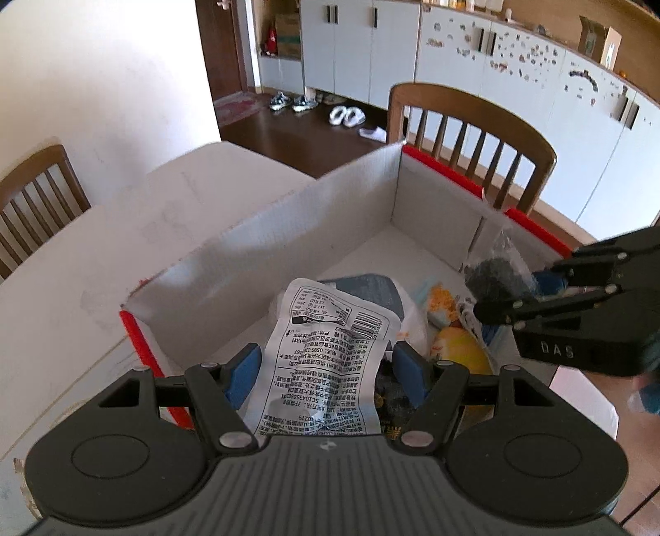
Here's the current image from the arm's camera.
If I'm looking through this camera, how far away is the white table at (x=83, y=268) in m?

0.327 m

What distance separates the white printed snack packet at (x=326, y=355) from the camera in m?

0.144 m

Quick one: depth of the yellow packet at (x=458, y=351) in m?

0.213 m

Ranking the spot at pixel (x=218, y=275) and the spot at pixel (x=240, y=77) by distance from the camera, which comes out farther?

The spot at pixel (x=240, y=77)

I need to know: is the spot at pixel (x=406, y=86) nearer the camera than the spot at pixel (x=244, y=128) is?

Yes

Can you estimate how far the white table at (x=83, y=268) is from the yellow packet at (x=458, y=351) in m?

0.450 m

